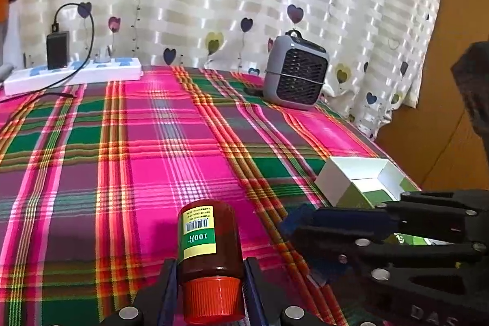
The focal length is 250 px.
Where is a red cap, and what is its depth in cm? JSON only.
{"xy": [212, 299], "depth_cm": 9.5}
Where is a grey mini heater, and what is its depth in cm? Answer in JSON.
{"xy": [298, 62], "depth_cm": 35.8}
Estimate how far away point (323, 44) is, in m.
0.66
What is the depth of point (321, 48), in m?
0.35
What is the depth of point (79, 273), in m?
0.14
